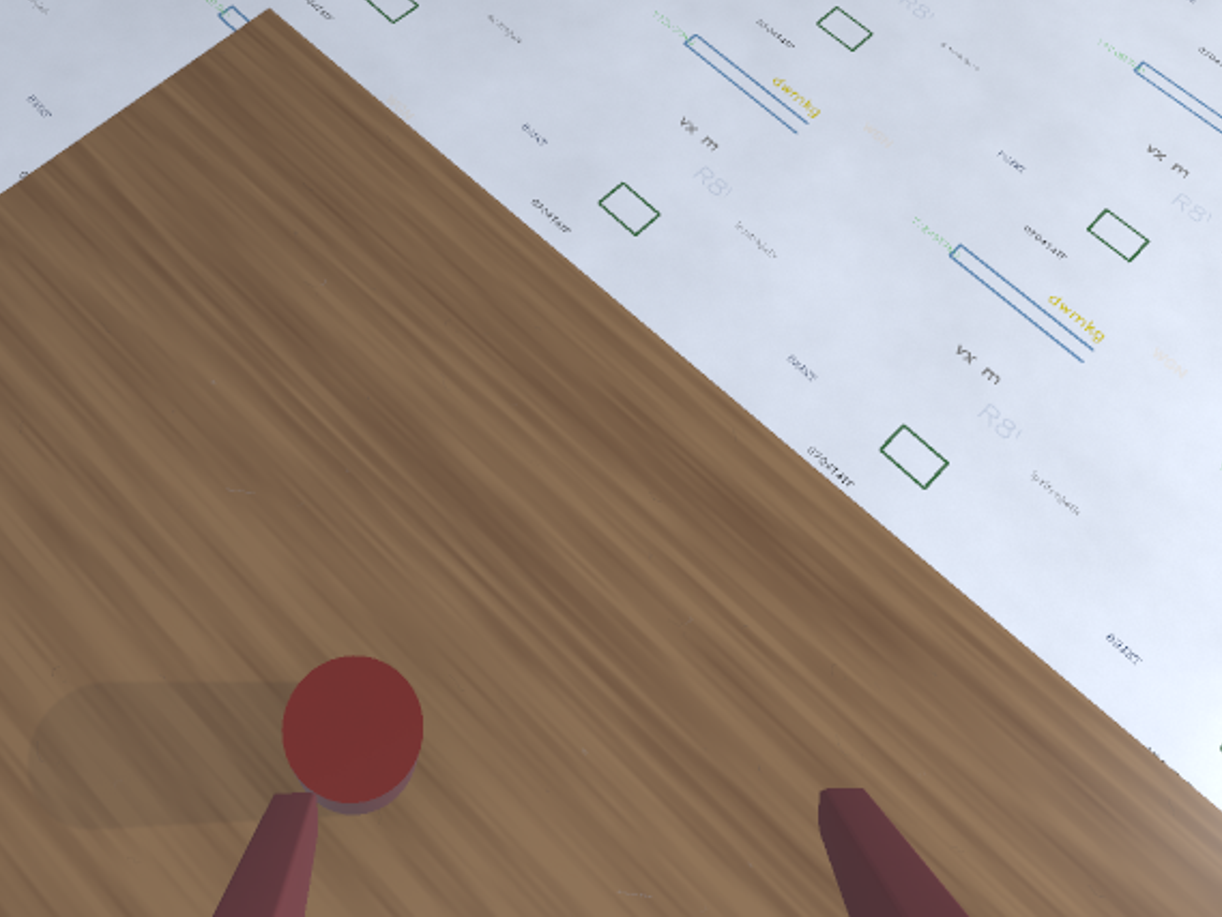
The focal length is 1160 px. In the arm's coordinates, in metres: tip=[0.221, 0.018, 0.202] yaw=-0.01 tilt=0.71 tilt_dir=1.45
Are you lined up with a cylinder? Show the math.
Cylinder: at (353, 733)
Spot straight below the gripper: (454, 867)
Offset right in the image ≈ -0.033 m
Offset up in the image ≈ 0.036 m
Image right, in the arm's axes = (cos(yaw), sin(yaw)) = (cos(-0.01), sin(-0.01)) = (1.000, -0.010)
Image up, in the arm's axes = (-sin(yaw), cos(yaw)) = (0.010, 1.000)
Move = offset right × image right + offset up × image up = -0.033 × (1.000, -0.010) + 0.036 × (0.010, 1.000) = (-0.033, 0.036) m
Goal = tip + move = (0.221, 0.018) + (-0.033, 0.036) = (0.188, 0.054) m
Distance to move = √((-0.033)² + 0.036²) = 0.049 m
Lined up (within 0.02 m)? 0.049 ≥ 0.02, so no
